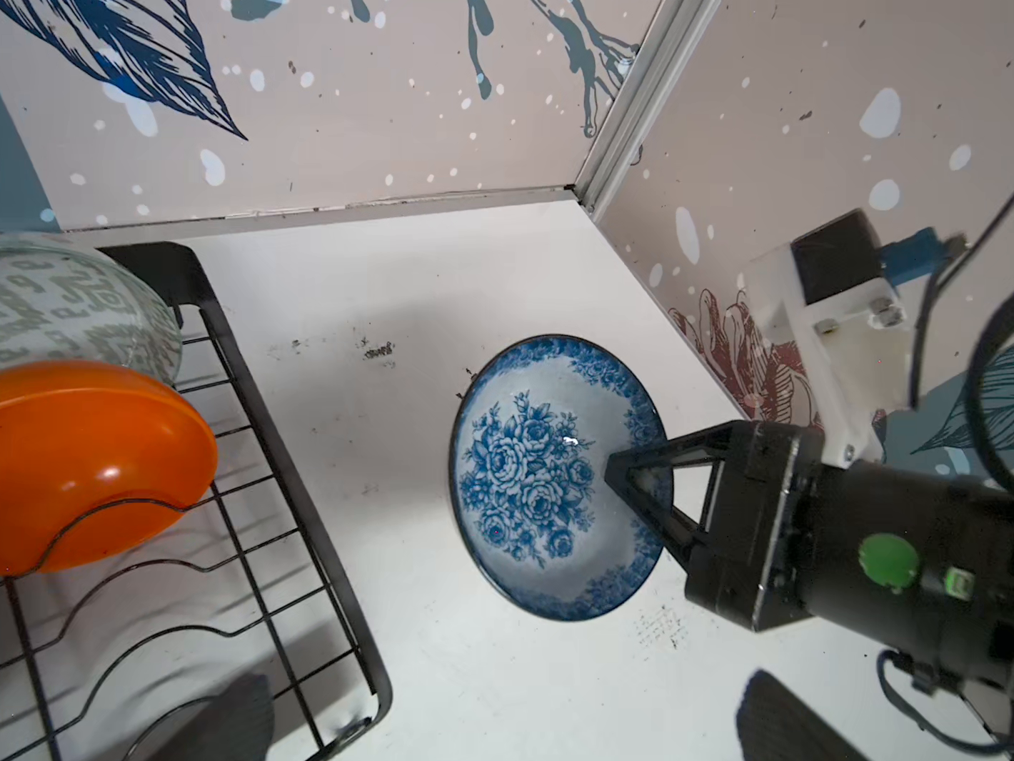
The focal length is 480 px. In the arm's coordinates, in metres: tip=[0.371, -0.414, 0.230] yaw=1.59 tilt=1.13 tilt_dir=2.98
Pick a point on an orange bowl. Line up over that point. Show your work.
Orange bowl: pixel (40, 469)
Where the gripper would land: (361, 754)
Offset right in the image ≈ -0.167 m
Offset up in the image ≈ 0.095 m
Image right, in the arm's axes = (cos(yaw), sin(yaw)) = (cos(1.59), sin(1.59)) = (-0.019, 1.000)
Image up, in the arm's axes = (-sin(yaw), cos(yaw)) = (-1.000, -0.019)
Move = offset right × image right + offset up × image up = -0.167 × (-0.019, 1.000) + 0.095 × (-1.000, -0.019) = (-0.092, -0.169) m
Goal = tip + move = (0.371, -0.414) + (-0.092, -0.169) = (0.279, -0.583) m
Distance to move = √((-0.092)² + (-0.169)²) = 0.192 m
Lined up to begin with (within 0.02 m)? 0.192 ≥ 0.02, so no
